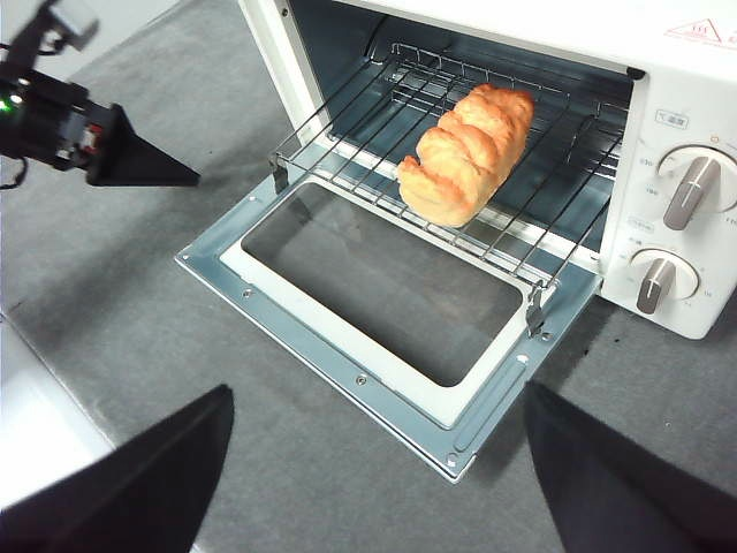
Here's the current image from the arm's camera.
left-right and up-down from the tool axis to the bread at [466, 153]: 5.5cm right / 2.5cm up
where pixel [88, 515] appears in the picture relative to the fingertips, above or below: below
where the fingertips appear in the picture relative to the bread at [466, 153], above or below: below
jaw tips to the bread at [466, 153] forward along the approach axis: 22.5cm
